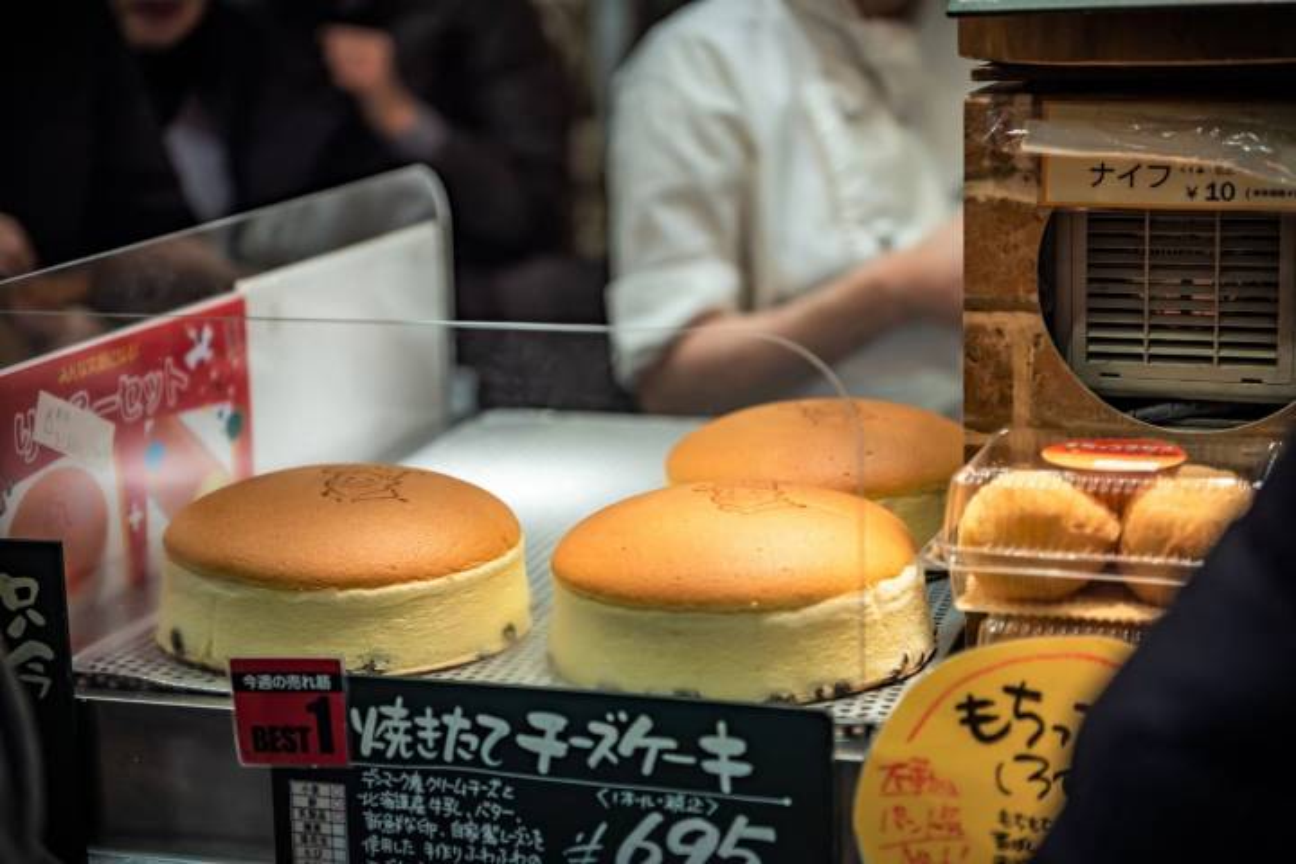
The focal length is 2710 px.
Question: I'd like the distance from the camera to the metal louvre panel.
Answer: about 1.35 m

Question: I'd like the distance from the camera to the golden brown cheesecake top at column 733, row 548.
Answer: about 1.37 m

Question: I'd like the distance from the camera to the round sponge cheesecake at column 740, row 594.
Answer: about 1.35 m

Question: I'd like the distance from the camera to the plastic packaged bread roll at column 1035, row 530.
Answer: about 1.28 m

